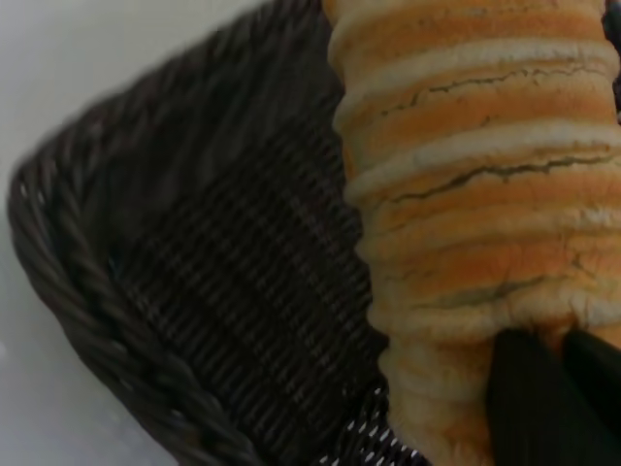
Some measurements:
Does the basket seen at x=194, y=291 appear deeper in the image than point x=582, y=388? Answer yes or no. yes
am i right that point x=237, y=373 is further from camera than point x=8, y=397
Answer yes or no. yes
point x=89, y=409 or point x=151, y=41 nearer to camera point x=89, y=409
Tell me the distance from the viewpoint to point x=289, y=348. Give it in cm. 28.5 cm
